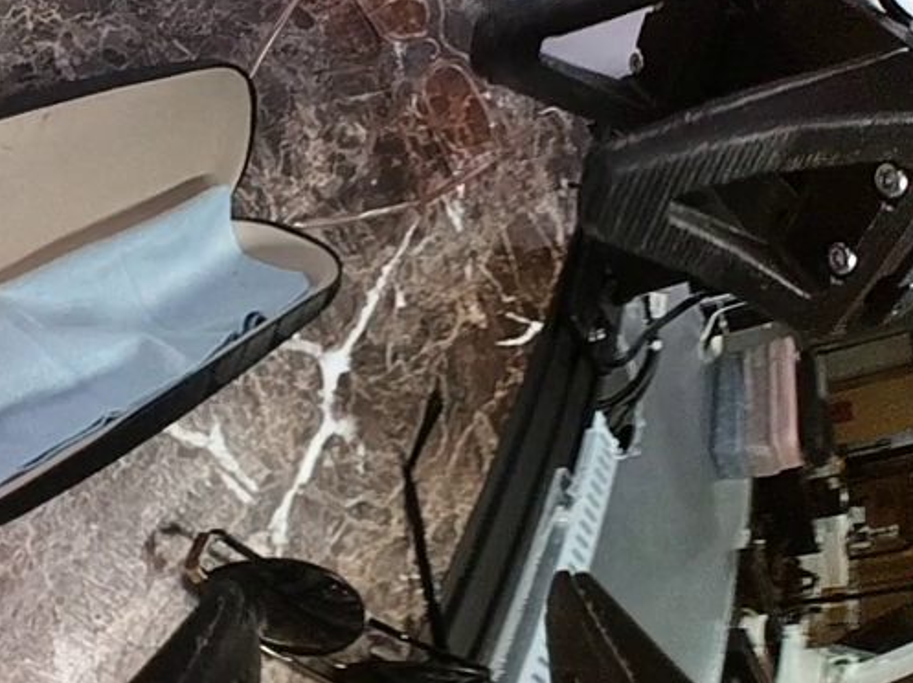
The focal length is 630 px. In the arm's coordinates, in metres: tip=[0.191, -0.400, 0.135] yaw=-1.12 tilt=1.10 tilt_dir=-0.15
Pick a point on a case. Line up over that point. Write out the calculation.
Case: at (4, 190)
Spot straight below the gripper: (109, 559)
Error right in the picture ≈ -0.056 m
Error up in the picture ≈ 0.097 m
Picture right, in the arm's axes = (cos(yaw), sin(yaw)) = (cos(-1.12), sin(-1.12)) = (0.436, -0.900)
Picture up, in the arm's axes = (-sin(yaw), cos(yaw)) = (0.900, 0.436)
Move = error right × picture right + error up × picture up = -0.056 × (0.436, -0.900) + 0.097 × (0.900, 0.436) = (0.063, 0.093) m
Goal = tip + move = (0.191, -0.400) + (0.063, 0.093) = (0.254, -0.307) m
Distance to move = √(0.063² + 0.093²) = 0.112 m
Lined up before moving (within 0.02 m)? 0.112 ≥ 0.02, so no
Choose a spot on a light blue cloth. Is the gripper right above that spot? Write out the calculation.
Light blue cloth: at (45, 358)
Spot straight below the gripper: (109, 559)
Error right in the picture ≈ -0.036 m
Error up in the picture ≈ 0.052 m
Picture right, in the arm's axes = (cos(yaw), sin(yaw)) = (cos(-1.12), sin(-1.12)) = (0.436, -0.900)
Picture up, in the arm's axes = (-sin(yaw), cos(yaw)) = (0.900, 0.436)
Move = error right × picture right + error up × picture up = -0.036 × (0.436, -0.900) + 0.052 × (0.900, 0.436) = (0.031, 0.055) m
Goal = tip + move = (0.191, -0.400) + (0.031, 0.055) = (0.222, -0.345) m
Distance to move = √(0.031² + 0.055²) = 0.063 m
Lined up (within 0.02 m)? 0.063 ≥ 0.02, so no
